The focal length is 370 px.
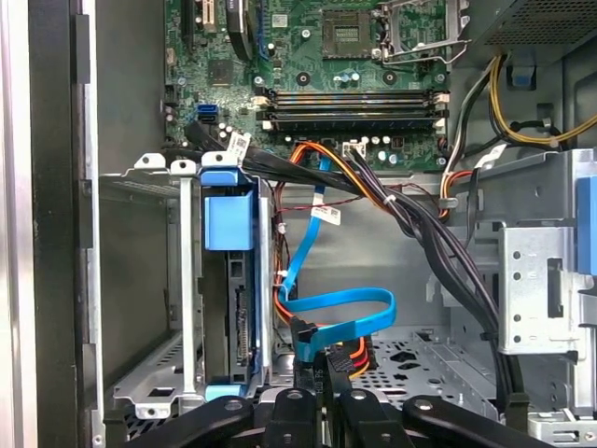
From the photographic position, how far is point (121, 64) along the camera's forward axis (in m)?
0.237

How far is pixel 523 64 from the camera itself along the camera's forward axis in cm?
32.6

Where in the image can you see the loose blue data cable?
(347, 297)

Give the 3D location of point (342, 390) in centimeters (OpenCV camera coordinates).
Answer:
(1.5, 5.4, 12.4)

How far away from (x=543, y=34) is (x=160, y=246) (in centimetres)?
34.5

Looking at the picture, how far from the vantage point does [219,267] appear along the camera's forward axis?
18.5cm

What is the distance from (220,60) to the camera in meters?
0.318

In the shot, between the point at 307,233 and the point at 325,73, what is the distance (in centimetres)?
14.8

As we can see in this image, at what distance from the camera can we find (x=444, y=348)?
0.308m

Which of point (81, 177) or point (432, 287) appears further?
point (432, 287)

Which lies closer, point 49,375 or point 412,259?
point 49,375

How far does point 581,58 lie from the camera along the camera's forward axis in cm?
30.8

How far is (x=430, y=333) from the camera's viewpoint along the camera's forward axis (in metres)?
0.335

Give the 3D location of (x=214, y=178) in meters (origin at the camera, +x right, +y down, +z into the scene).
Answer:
(-0.039, -0.024, 0.176)

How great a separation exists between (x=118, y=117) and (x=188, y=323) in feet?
0.461

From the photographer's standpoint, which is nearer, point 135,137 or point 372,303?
point 135,137

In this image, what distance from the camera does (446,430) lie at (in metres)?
0.101

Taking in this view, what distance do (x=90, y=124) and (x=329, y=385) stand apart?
0.155 meters
